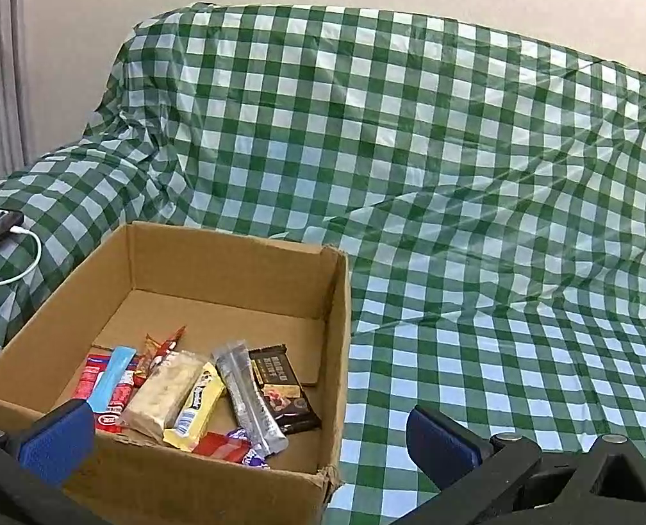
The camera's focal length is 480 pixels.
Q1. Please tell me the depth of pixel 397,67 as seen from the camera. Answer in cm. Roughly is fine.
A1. Roughly 76 cm from the viewpoint.

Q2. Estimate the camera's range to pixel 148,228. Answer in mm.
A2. That's 558 mm.

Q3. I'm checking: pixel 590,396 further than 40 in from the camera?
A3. No.

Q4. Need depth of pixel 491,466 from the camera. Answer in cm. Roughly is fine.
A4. It's 8 cm away.

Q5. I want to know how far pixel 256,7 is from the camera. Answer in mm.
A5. Around 767 mm.

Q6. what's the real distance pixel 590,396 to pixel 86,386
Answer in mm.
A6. Just about 607 mm.

